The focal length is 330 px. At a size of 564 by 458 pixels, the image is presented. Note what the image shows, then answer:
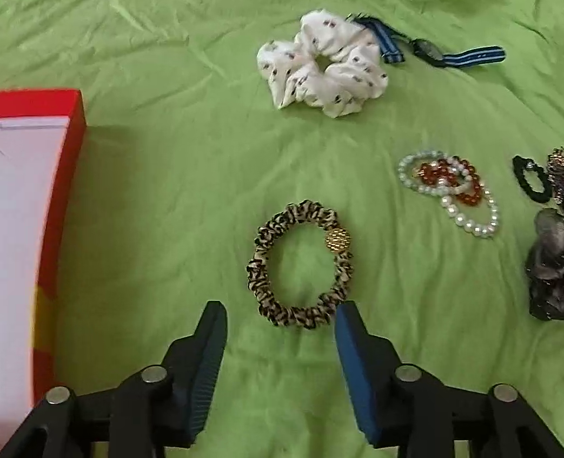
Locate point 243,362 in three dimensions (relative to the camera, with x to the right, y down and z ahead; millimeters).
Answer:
(-17, 61, 142)

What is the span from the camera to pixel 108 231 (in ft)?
0.49

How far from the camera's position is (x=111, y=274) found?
14.2cm

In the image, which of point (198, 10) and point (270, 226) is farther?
point (198, 10)

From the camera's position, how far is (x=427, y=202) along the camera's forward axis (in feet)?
0.71

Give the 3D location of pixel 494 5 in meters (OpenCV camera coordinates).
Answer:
(0.315, -0.330, 0.331)

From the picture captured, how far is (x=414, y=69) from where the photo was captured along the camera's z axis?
289 mm

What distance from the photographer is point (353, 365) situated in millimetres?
87

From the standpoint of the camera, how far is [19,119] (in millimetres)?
149

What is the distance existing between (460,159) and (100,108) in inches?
10.72

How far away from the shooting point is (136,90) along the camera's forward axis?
190 millimetres

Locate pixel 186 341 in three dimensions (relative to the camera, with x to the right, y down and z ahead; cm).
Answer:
(-2.9, 3.4, 9.3)

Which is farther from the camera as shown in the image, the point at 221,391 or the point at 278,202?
the point at 278,202

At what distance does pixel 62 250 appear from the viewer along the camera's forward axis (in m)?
0.14

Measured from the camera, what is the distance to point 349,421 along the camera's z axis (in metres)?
0.14

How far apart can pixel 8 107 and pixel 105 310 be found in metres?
0.14

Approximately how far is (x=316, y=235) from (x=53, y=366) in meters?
0.15

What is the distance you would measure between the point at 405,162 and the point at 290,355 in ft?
0.51

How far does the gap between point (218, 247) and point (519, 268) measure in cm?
23.0

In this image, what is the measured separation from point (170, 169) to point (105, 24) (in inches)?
6.48

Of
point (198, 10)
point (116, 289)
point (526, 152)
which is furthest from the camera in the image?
point (526, 152)

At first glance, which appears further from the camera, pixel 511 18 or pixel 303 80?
pixel 511 18

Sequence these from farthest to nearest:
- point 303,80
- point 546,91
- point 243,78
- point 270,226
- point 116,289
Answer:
point 546,91 > point 243,78 > point 303,80 > point 270,226 > point 116,289
